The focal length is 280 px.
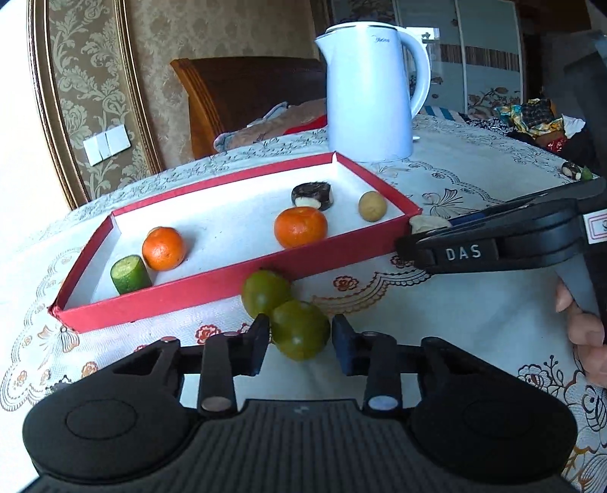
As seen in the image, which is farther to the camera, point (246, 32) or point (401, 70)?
point (246, 32)

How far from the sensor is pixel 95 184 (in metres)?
0.728

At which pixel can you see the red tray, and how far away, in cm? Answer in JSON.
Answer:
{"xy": [228, 283], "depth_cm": 19.6}

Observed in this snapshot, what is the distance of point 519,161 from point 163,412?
589mm

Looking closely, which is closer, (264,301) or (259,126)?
(264,301)

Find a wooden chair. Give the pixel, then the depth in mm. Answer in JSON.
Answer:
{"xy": [247, 95], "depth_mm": 1304}

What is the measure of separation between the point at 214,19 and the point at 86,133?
38.73 inches

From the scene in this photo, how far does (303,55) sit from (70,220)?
2365 mm

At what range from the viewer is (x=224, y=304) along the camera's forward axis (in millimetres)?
204

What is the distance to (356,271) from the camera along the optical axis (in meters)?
0.217

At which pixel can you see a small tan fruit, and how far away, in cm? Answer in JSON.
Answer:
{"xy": [373, 206], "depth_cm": 25.9}

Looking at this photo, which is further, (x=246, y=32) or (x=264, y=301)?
(x=246, y=32)

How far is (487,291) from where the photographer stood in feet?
0.579

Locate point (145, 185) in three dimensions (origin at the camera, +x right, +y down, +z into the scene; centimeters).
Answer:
(-31.3, -13.6, 50.5)

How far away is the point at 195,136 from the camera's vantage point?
3.650 feet

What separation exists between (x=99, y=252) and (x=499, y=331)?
38.4cm

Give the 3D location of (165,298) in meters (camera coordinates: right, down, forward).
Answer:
(-0.097, 0.033, 0.188)

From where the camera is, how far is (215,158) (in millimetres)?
570

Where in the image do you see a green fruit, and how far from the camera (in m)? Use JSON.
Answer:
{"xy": [300, 330], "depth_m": 0.138}

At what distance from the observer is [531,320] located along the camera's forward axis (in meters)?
0.145

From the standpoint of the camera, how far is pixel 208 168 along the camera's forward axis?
506mm
